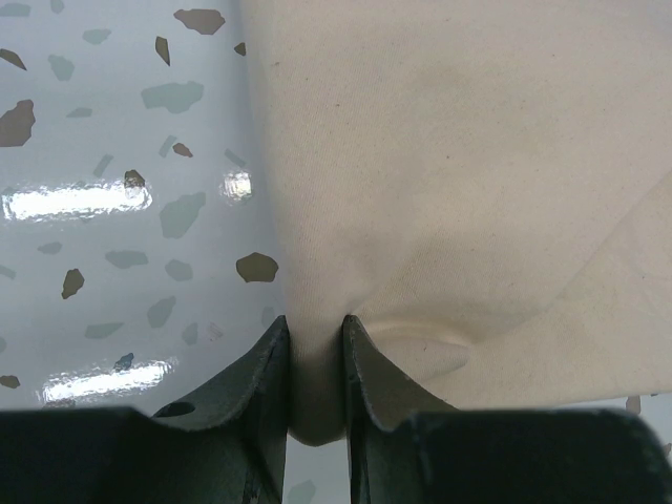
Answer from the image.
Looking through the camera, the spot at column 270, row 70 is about 16.0 centimetres away.
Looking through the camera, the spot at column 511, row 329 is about 17.5 centimetres away.
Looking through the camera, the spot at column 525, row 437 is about 3.2 centimetres away.
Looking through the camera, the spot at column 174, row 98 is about 18.0 centimetres away.
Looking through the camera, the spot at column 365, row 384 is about 8.5 centimetres away.
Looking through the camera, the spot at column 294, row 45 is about 16.2 centimetres away.
